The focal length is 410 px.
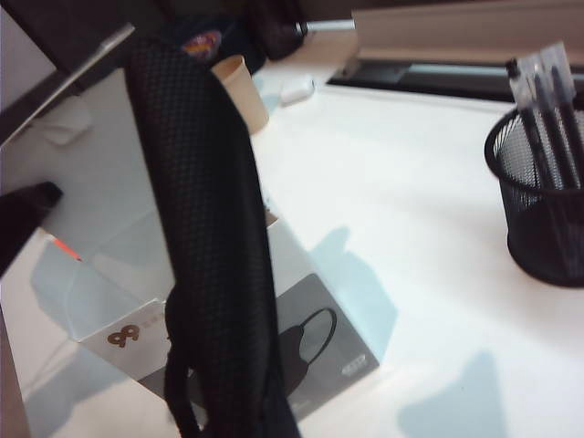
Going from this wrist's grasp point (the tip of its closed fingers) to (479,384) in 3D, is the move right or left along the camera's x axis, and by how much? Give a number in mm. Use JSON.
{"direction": "right", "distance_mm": 126}

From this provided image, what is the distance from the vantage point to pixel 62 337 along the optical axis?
517 mm

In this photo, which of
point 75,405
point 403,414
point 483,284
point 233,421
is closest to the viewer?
point 233,421

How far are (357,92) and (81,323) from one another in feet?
1.519

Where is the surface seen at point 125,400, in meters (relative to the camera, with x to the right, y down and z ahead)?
(-0.165, 0.176, 0.401)

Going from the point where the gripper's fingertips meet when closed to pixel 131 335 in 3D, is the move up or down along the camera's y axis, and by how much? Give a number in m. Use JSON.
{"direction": "down", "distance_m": 0.024}

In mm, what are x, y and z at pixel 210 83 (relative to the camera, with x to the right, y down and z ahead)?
(-17, -26, 82)

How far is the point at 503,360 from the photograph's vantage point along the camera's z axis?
272 millimetres

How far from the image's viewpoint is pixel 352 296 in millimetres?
358

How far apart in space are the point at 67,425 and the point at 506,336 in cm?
41.5

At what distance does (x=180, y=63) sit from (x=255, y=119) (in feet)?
1.821

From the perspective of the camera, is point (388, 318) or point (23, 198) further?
point (388, 318)

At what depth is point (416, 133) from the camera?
18.11 inches

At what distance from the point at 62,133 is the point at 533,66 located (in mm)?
281

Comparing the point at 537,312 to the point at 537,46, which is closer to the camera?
the point at 537,312

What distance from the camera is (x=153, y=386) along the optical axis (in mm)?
243

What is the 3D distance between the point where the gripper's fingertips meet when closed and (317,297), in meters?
0.147

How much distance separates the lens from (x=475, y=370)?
0.275m

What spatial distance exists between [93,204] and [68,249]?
0.036 metres

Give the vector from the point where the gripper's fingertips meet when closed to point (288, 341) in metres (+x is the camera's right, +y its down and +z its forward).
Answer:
(0.004, 0.038, 0.157)

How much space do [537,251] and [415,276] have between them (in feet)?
0.294

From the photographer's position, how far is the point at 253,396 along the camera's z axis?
0.077 meters

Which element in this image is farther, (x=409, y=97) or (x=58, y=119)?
(x=409, y=97)

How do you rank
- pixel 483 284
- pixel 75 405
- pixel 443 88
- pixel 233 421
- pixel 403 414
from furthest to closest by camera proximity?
1. pixel 443 88
2. pixel 75 405
3. pixel 483 284
4. pixel 403 414
5. pixel 233 421

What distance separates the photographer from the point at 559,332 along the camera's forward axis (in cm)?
26.7

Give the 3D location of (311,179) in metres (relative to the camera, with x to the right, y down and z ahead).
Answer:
(0.017, -0.046, 0.494)

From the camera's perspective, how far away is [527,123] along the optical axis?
268mm
